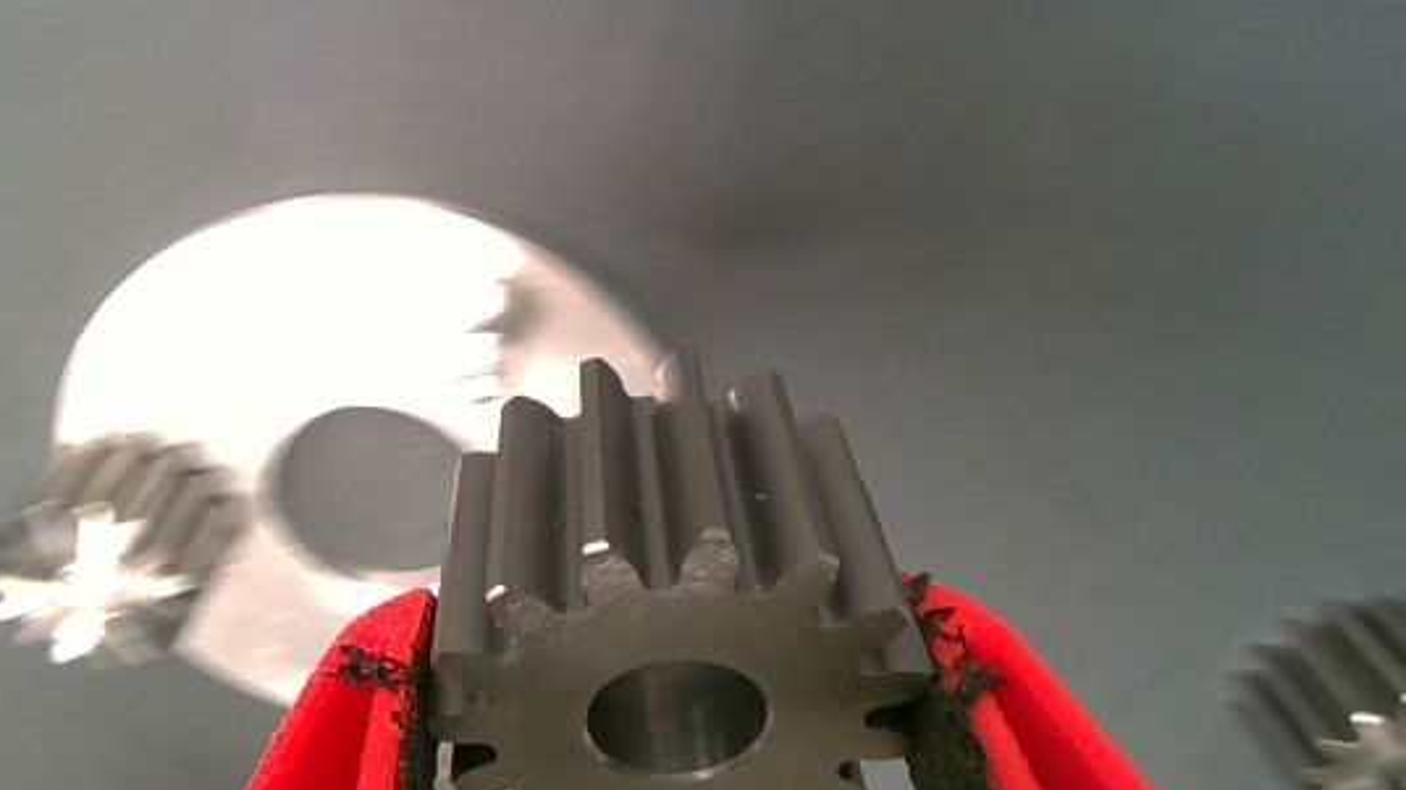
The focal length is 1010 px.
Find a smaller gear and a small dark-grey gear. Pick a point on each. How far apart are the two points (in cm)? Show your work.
Smaller gear: pixel (1320, 702), depth ≈ 24.4 cm
Small dark-grey gear: pixel (675, 641), depth ≈ 7.8 cm
Offset across the image ≈ 18.5 cm
Depth offset = 24.4 - 7.8 = 16.6 cm
Total distance = sqrt(offset across the image^2 + depth offset^2) = sqrt(18.5^2 + 16.6^2) = 24.9 cm
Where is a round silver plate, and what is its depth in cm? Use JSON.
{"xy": [308, 308], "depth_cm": 19.6}
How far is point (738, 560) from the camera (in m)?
0.077
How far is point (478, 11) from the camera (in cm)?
17.7
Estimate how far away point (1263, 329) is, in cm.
20.7
